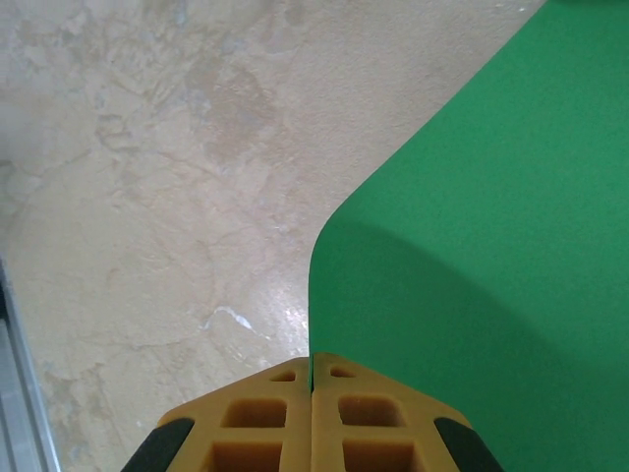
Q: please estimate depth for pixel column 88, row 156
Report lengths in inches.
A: 10 in
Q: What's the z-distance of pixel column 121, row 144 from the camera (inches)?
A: 9 in
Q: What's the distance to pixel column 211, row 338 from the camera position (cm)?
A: 17 cm
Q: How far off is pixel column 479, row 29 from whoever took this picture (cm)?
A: 13 cm
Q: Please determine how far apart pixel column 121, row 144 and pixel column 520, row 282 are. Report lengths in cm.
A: 22 cm
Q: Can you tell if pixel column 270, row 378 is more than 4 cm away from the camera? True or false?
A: True
